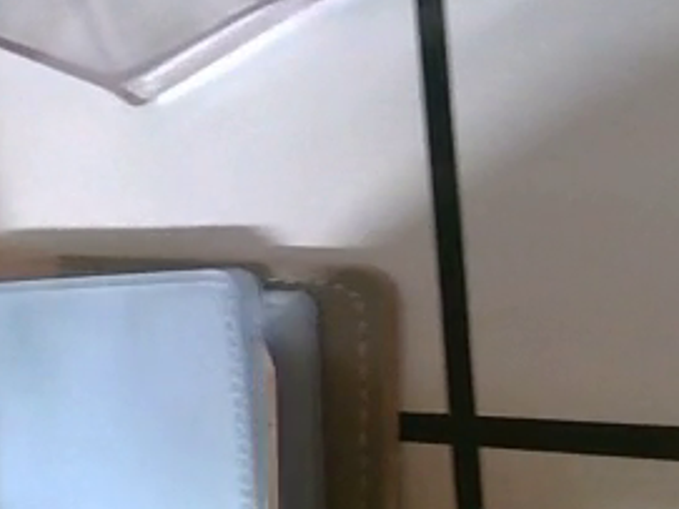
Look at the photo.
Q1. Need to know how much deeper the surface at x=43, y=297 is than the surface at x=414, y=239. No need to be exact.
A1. 1 in

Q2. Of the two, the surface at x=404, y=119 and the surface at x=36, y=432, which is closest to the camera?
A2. The surface at x=404, y=119

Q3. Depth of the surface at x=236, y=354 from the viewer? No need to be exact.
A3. 5 in

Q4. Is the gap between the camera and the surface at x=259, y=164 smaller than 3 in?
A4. No

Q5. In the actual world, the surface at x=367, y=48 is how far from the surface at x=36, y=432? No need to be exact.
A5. 3 in

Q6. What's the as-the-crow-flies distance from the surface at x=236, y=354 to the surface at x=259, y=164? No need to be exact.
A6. 1 in

